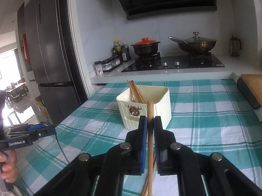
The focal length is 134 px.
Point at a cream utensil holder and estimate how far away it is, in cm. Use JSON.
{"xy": [161, 107], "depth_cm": 40.6}
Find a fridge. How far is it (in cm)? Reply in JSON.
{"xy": [46, 38], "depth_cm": 93.2}
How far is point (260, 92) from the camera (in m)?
0.39
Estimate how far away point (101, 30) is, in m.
1.14
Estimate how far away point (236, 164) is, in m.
0.25
